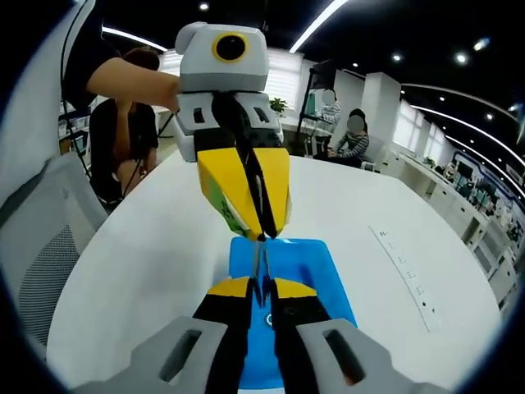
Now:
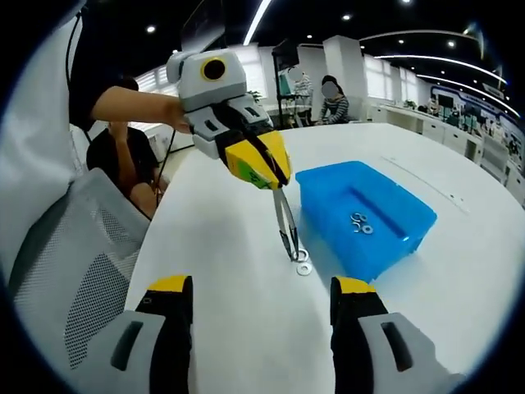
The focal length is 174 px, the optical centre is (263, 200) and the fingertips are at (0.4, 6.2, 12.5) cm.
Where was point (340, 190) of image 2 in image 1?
[292, 266]
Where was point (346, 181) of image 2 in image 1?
[303, 258]
